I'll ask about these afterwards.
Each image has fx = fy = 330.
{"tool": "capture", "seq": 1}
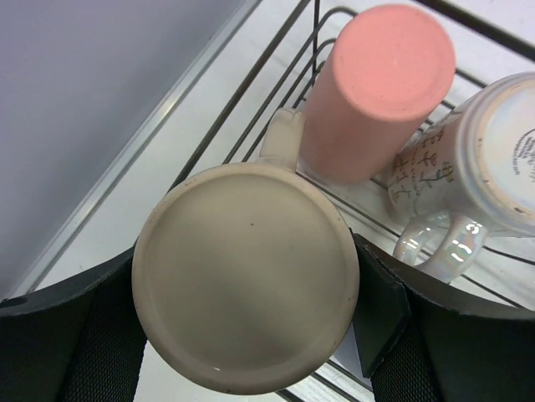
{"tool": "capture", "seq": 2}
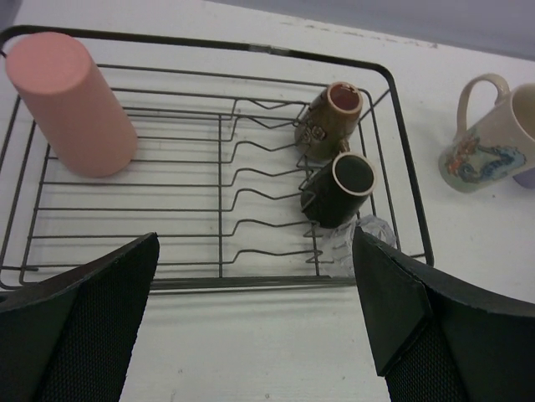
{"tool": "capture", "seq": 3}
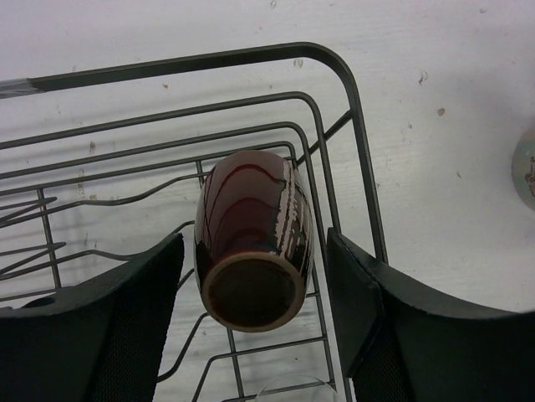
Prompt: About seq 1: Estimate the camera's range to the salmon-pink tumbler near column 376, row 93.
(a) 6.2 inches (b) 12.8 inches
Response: a

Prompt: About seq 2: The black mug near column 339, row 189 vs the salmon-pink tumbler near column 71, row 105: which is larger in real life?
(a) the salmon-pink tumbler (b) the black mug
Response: a

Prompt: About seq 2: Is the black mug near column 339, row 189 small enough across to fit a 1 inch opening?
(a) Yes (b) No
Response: b

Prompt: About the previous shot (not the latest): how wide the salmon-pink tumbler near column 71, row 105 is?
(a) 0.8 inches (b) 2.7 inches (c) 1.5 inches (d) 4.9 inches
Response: b

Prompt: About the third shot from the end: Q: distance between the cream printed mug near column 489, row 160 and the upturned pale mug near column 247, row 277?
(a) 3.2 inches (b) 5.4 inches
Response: b

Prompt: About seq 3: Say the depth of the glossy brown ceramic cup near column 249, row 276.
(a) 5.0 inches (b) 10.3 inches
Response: a

